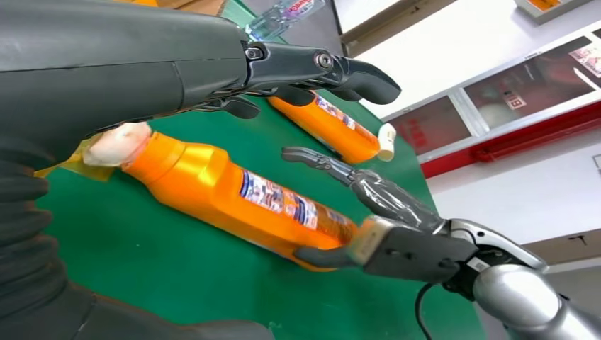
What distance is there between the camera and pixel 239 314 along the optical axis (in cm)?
32.2

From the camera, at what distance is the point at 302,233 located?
14.78 inches

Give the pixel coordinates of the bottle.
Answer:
(233,195)

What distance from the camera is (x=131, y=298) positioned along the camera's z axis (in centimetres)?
25.7
